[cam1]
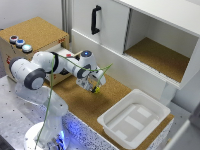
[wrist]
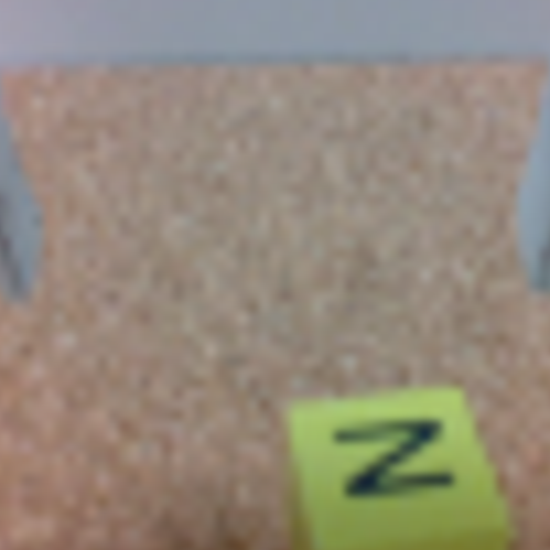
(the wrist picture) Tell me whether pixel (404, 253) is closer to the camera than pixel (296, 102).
Yes.
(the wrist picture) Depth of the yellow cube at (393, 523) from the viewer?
Roughly 19 centimeters.
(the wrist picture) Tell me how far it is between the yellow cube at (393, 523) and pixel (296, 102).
Roughly 19 centimeters.
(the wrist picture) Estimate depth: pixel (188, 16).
Roughly 37 centimeters.
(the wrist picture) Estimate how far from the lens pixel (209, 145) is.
Roughly 34 centimeters.
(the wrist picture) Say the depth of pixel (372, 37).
Roughly 38 centimeters.
